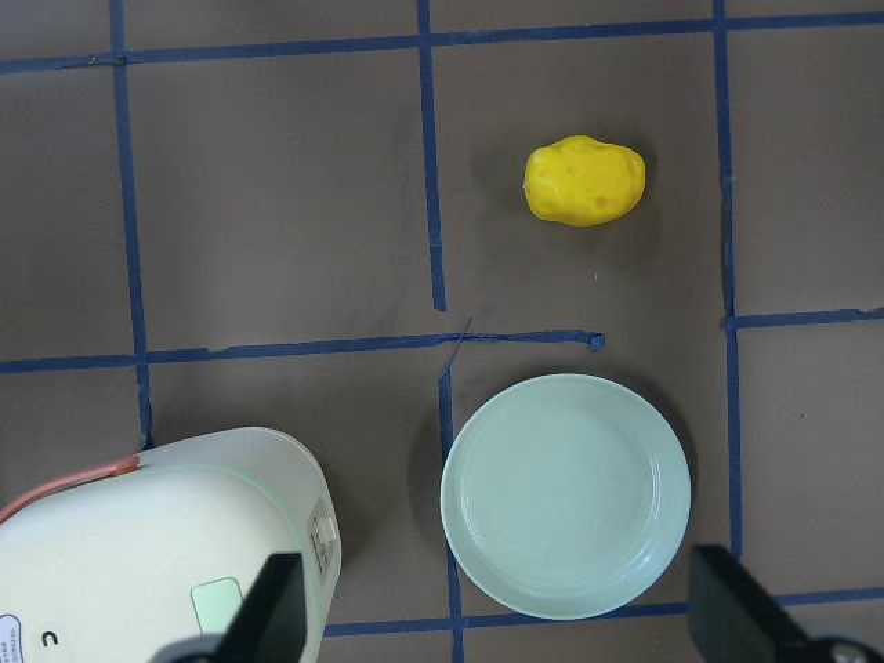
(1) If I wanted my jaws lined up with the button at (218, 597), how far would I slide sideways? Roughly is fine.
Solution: 13 centimeters to the left, more or less.
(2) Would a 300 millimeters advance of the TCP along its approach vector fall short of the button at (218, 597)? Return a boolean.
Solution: False
